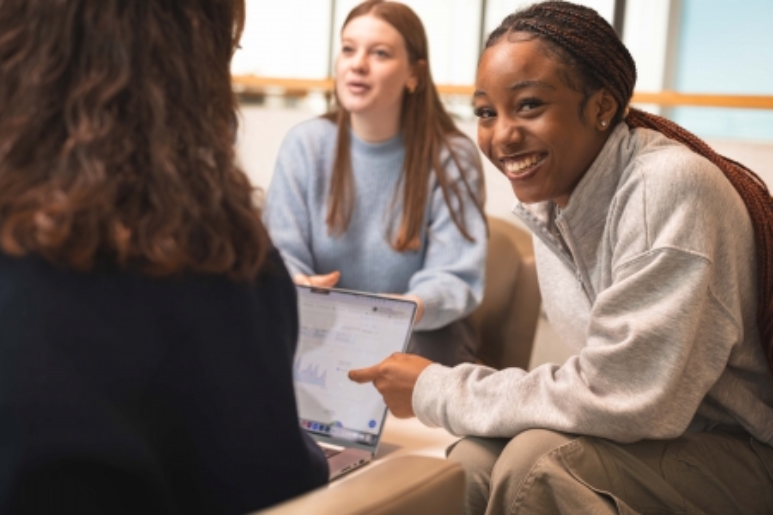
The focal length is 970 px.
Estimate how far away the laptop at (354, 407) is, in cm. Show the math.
Endpoints: (346, 289), (333, 479)
Actual span ≈ 30.6 cm
Apparent span = √((346 - 333)² + (479 - 289)²) = 190 px
Distance from the camera = focal length · actual span / apparent span = 970 · 30.6 / 190 = 156.2 cm
